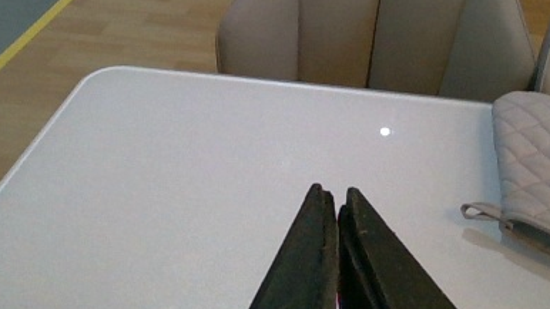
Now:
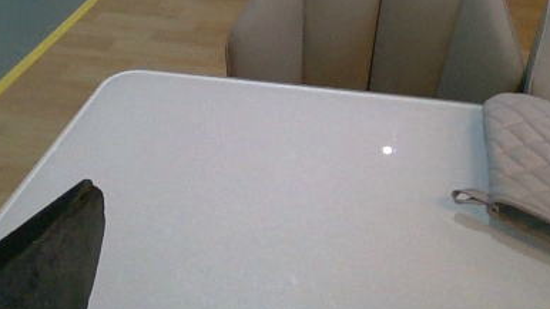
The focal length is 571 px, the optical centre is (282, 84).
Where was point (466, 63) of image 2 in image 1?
[473, 56]
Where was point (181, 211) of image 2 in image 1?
[165, 227]
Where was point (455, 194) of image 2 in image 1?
[464, 208]
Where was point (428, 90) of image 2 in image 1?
[431, 84]
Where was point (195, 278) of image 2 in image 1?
[179, 306]
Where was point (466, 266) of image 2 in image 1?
[477, 291]
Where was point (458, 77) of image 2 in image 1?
[463, 71]
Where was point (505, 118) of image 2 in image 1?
[517, 121]
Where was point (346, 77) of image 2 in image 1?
[345, 70]
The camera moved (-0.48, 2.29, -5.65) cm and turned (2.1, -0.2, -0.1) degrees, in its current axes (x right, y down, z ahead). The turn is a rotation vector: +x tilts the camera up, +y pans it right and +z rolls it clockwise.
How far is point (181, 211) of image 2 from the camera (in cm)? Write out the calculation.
Same point in image 1: (165, 227)
Lens distortion: small
With the camera's turn undone = (165, 227) rotated by (-2.1, 0.2, 0.1) degrees = (166, 249)
Shift in y = 249 - 211 = 38 px
Pixels from centre = 249 - 84 = 165 px
Depth = (focal length × move down - pixels from centre × move ahead) / shift = (571 × 2.29 - 165 × (-5.65)) / 38 = (1307.59 - (-932.25)) / 38 = 2239.84 / 38 = 58.9 cm
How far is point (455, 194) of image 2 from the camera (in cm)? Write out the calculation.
Same point in image 1: (464, 208)
Lens distortion: small
With the camera's turn undone = (464, 208) rotated by (-2.1, 0.2, 0.1) degrees = (468, 231)
Shift in y = 231 - 194 = 37 px
Pixels from centre = 231 - 84 = 147 px
Depth = (focal length × move down - pixels from centre × move ahead) / shift = (571 × 2.29 - 147 × (-5.65)) / 37 = (1307.59 - (-830.55)) / 37 = 2138.14 / 37 = 57.8 cm
